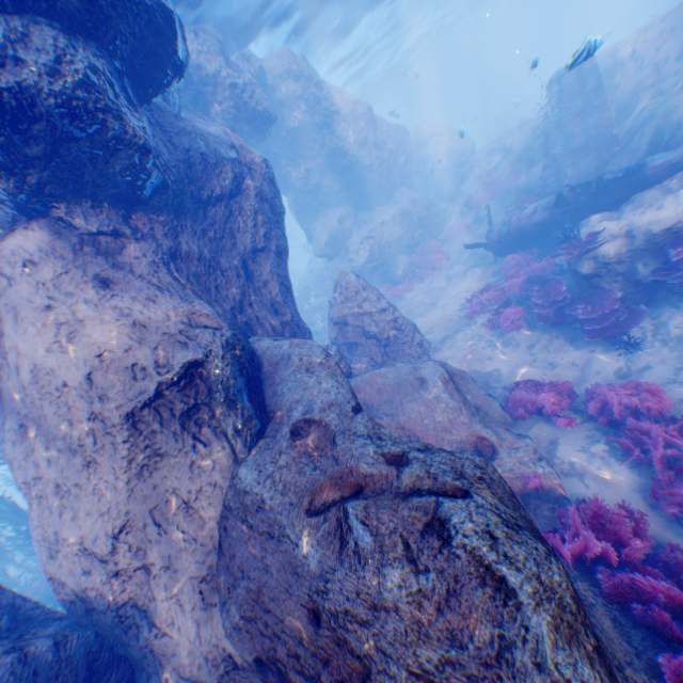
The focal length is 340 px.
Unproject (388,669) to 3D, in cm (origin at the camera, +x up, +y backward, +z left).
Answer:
(-254, -264, -37)

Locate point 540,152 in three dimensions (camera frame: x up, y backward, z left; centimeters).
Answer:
(944, -1702, -992)

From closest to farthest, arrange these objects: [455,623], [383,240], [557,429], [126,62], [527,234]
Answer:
1. [455,623]
2. [126,62]
3. [557,429]
4. [527,234]
5. [383,240]

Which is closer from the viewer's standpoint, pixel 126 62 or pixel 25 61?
pixel 25 61

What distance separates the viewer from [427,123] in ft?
94.7

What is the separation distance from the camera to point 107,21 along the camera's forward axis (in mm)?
4664

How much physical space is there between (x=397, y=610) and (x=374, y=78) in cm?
4356

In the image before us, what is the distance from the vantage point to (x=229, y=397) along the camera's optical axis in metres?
5.05

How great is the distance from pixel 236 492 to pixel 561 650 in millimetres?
3491

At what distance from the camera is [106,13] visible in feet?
15.0

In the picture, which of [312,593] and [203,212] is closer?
[312,593]

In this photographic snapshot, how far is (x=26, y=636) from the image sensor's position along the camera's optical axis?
173 inches

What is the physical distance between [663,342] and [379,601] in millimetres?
9075

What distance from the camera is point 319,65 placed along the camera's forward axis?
22.0 m

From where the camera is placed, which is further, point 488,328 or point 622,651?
point 488,328

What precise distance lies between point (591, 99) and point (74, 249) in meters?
16.7

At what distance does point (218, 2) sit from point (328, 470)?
15.2 meters

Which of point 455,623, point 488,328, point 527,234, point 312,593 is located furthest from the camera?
point 527,234

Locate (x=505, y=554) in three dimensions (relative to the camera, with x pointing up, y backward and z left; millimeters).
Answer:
(-1616, -2592, -1243)

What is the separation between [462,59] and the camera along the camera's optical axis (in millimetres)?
45188

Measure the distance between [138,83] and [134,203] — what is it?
189 cm

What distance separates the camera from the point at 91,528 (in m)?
4.51

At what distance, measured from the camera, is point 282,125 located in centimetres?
1755
